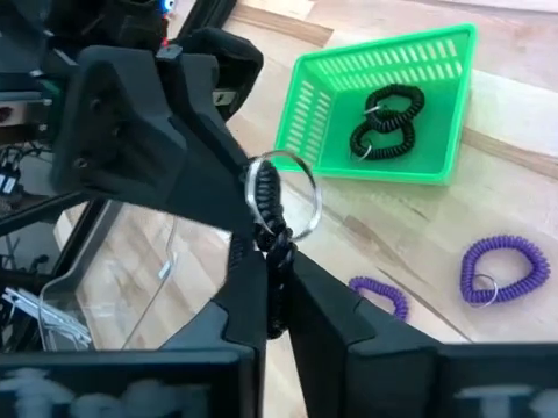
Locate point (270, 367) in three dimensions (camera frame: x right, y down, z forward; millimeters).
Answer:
(-9, 151, 361)

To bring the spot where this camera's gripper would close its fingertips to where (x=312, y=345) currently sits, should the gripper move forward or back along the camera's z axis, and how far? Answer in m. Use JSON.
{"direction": "back", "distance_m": 0.031}

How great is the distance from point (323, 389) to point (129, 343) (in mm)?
499

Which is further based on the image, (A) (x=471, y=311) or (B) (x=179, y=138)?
(A) (x=471, y=311)

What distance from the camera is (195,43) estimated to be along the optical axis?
0.188 m

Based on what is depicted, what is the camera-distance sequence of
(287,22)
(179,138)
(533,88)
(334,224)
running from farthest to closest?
(287,22) > (334,224) > (533,88) > (179,138)

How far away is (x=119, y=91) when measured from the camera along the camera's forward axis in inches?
4.87

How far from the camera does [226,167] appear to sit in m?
0.143

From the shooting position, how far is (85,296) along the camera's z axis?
0.601 m

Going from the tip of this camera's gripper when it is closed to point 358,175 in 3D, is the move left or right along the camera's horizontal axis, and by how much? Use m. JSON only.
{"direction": "right", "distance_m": 0.060}

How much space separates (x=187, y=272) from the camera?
1.520 feet

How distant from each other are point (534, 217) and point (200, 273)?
330 millimetres

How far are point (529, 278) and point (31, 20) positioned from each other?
306 mm

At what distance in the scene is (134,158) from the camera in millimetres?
142

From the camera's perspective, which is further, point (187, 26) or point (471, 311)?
point (187, 26)

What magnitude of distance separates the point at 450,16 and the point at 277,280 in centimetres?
34.0

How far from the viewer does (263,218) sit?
121mm

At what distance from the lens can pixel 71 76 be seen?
117 millimetres

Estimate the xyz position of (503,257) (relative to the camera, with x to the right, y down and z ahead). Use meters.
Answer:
(0.154, 0.033, 0.273)

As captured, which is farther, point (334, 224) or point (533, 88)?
point (334, 224)

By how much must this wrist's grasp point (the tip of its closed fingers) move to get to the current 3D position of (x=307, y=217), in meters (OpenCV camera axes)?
(0.027, -0.009, 0.270)

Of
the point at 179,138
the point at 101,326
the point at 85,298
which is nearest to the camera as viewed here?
the point at 179,138

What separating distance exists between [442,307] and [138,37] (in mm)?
266

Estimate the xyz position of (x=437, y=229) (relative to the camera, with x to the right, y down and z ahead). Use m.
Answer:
(0.122, 0.016, 0.304)

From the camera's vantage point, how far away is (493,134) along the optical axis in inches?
11.70

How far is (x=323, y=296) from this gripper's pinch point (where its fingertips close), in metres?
0.033
